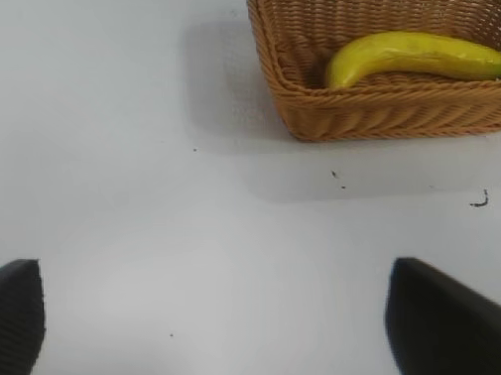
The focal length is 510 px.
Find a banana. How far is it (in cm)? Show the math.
Pixel: (420, 54)
Edge pixels: (329, 62), (499, 52)
Span in the image = sqrt((499 - 329)^2 + (62 - 52)^2) = 170 px
Real span: about 17.1 cm
Distance = focal length * real span / span in the image = 510 * 17.1 / 170 = 51.3 cm
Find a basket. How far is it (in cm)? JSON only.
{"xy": [375, 117], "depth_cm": 43.9}
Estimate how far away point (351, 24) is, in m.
0.554
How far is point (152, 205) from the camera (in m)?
0.435
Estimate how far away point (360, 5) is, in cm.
54.2
